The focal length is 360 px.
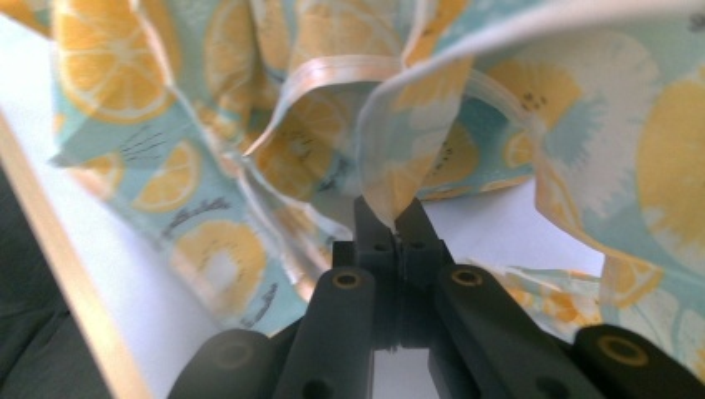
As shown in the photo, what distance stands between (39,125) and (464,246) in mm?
320

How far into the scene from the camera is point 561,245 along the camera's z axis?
216 mm

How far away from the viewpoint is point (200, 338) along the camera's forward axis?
0.204m

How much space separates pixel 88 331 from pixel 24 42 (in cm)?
26.3

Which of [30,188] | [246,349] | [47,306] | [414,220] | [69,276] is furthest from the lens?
[47,306]

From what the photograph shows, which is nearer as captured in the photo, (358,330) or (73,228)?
(358,330)

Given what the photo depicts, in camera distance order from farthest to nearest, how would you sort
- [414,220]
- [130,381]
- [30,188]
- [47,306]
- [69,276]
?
[47,306] → [30,188] → [69,276] → [130,381] → [414,220]

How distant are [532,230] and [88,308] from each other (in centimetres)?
27.2

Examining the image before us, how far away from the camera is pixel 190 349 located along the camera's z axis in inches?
7.96

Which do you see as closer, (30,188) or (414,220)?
(414,220)

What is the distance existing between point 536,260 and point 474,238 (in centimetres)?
3.7

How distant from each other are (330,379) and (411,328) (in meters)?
0.039

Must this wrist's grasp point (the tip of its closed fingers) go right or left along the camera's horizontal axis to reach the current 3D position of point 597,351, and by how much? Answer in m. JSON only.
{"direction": "right", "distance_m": 0.029}

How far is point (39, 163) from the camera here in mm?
257

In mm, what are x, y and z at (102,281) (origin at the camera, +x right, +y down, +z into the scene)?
(-151, 50, 218)

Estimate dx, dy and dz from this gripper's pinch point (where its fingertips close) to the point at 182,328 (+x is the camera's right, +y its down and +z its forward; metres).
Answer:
(-0.106, 0.067, 0.093)

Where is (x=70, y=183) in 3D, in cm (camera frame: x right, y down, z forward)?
(-19.3, -1.0, 24.6)

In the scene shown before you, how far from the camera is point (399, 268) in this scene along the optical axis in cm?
8.4

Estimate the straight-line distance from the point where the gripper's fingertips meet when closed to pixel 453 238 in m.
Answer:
0.122

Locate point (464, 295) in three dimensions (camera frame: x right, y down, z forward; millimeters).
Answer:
(21, 18, 67)

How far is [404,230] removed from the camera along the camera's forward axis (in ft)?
0.300

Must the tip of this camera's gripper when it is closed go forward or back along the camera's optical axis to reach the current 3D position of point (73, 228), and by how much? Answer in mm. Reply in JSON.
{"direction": "forward", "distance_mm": 121}

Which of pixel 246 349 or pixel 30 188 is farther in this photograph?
pixel 30 188

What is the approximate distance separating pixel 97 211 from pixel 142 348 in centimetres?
9.6

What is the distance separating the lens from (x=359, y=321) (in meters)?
0.061

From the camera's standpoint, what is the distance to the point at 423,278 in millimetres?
82

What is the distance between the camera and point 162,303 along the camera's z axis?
0.689ft
